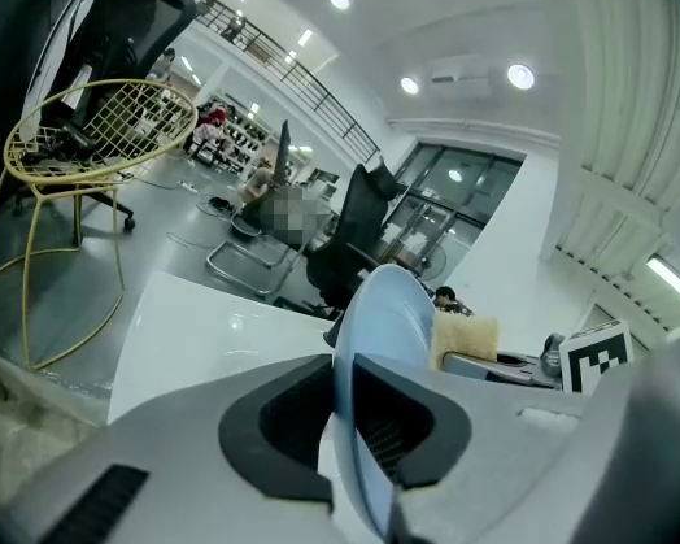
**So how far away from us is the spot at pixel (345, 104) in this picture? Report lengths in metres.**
around 4.705 metres

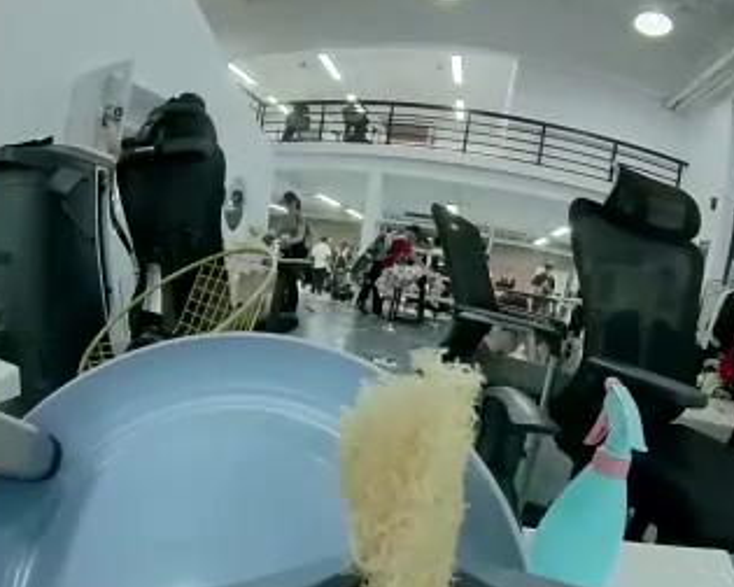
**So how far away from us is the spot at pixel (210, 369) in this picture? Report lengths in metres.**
around 0.173 metres

